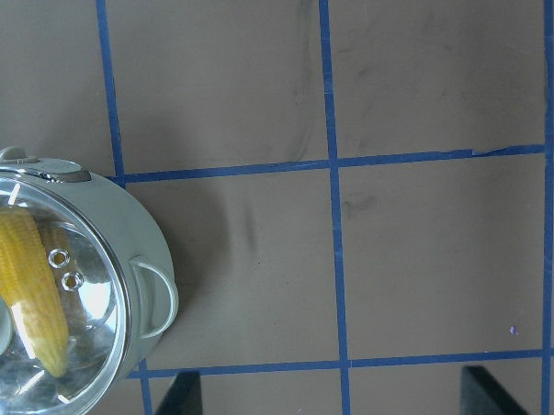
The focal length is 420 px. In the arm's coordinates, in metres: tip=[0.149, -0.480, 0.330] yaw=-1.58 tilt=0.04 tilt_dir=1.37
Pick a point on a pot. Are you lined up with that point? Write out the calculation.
Pot: pixel (152, 266)
Spot straight below the gripper: (320, 246)
Error right in the image: about -0.146 m
Error up in the image: about 0.004 m
Image right, in the arm's axes = (cos(yaw), sin(yaw)) = (cos(-1.58), sin(-1.58)) = (-0.009, -1.000)
Image up, in the arm's axes = (-sin(yaw), cos(yaw)) = (1.000, -0.009)
Move = error right * image right + error up * image up = -0.146 * (-0.009, -1.000) + 0.004 * (1.000, -0.009) = (0.005, 0.146) m
New position = tip + move = (0.149, -0.480) + (0.005, 0.146) = (0.154, -0.334) m
Length of the move = sqrt(0.005^2 + 0.146^2) = 0.146 m
Lined up (within 0.02 m)? 0.146 >= 0.02, so no
